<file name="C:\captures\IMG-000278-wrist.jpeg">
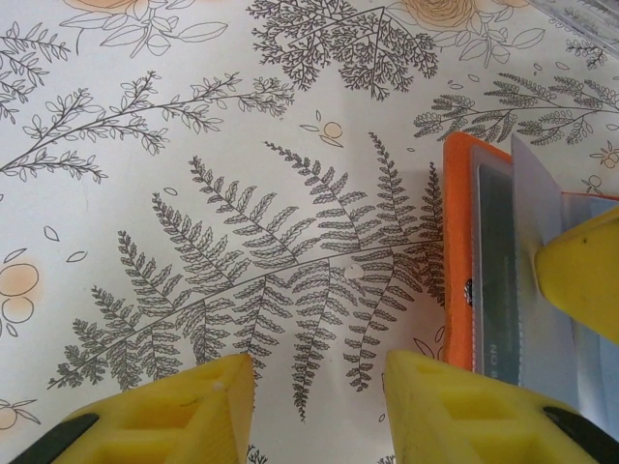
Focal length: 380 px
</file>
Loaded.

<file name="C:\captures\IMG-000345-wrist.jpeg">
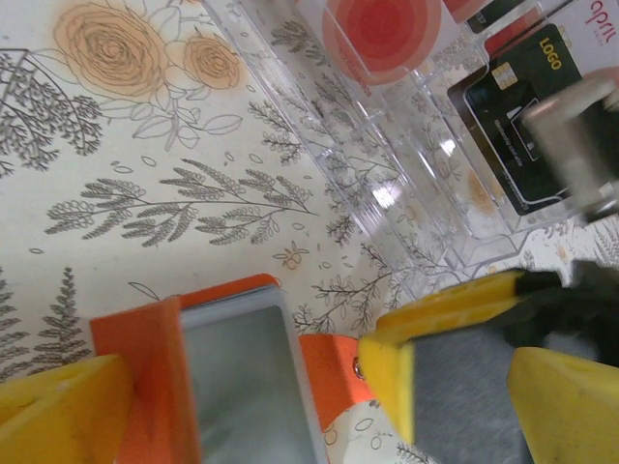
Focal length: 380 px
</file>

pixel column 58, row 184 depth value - 12.4 cm
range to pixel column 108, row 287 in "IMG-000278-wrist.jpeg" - 13.0 cm
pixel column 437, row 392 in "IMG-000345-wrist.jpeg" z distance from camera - 11.4 cm
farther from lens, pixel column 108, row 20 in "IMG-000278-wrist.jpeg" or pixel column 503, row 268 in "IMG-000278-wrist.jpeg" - Pixel column 108, row 20 in "IMG-000278-wrist.jpeg"
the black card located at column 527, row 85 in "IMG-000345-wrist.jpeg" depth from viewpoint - 18.5 cm
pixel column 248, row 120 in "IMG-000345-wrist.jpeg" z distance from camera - 17.7 cm
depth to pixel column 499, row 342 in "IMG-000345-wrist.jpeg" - 10.4 cm
